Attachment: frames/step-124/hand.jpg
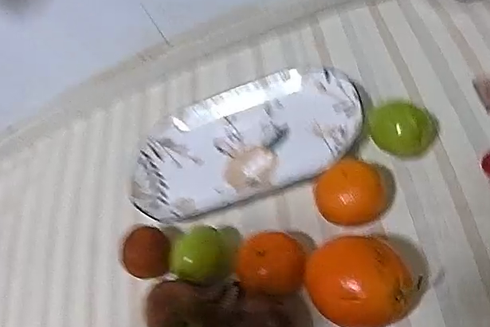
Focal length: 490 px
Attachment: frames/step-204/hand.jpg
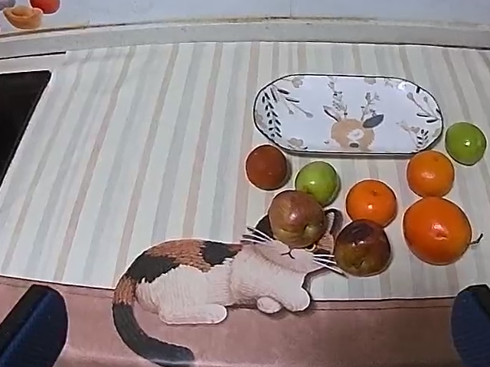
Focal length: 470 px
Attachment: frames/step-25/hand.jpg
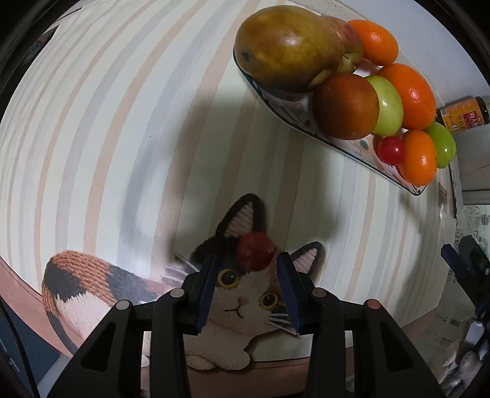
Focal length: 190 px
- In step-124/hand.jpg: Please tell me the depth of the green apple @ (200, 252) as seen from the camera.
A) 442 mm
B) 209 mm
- A
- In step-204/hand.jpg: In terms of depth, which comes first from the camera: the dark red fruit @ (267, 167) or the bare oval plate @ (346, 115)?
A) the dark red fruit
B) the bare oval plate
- A
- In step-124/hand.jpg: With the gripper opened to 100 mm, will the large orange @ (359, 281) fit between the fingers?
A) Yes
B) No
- A
